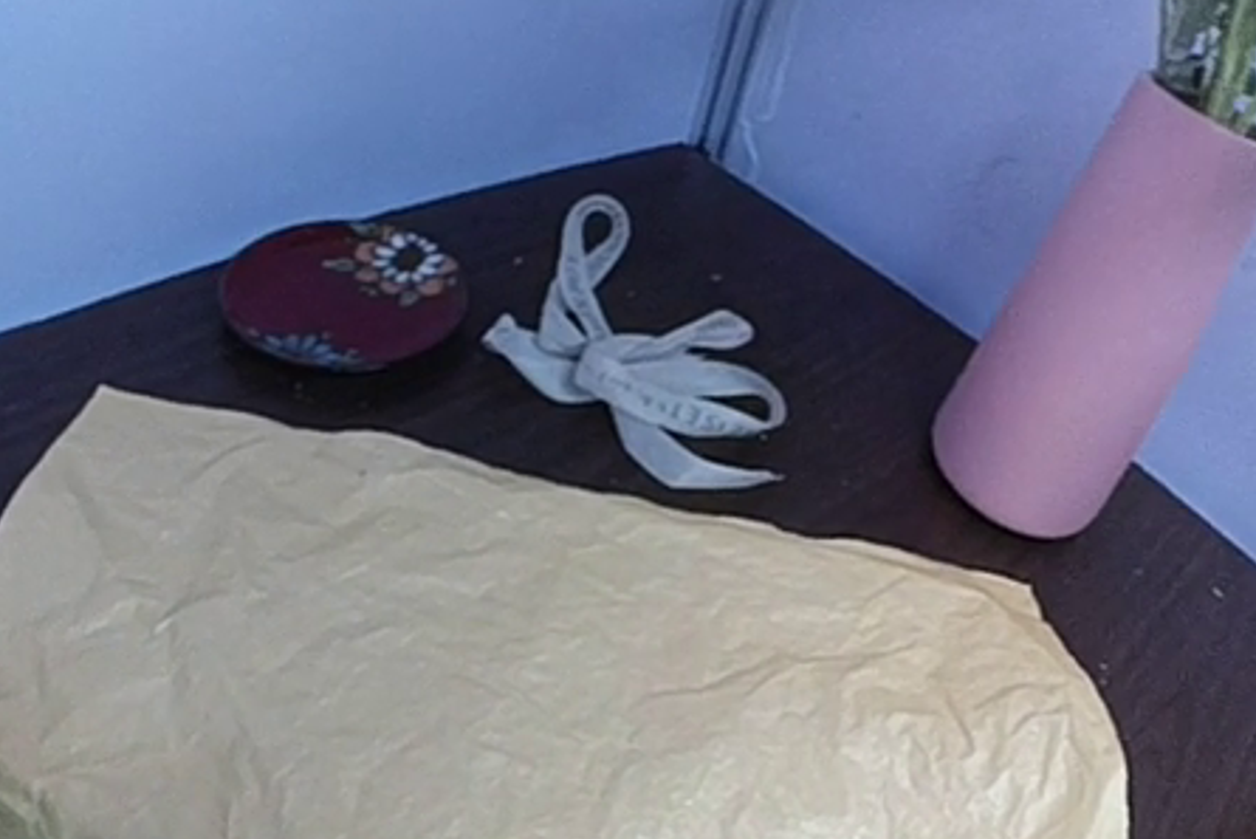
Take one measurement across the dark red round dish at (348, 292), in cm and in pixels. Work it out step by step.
Real size ≈ 15.3 cm
Opposite edges: (221, 298), (467, 298)
Apparent size = 467 - 221 = 246 px
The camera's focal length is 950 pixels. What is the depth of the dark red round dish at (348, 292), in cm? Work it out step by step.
Depth = focal length × real size / apparent size = 950 × 15.3 / 246 = 59.1 cm
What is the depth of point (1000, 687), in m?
0.42
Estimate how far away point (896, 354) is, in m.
0.67
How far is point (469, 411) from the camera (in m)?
0.53
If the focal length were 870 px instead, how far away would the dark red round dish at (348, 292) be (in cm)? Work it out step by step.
Depth = focal length × real size / apparent size = 870 × 15.3 / 246 = 54.1 cm
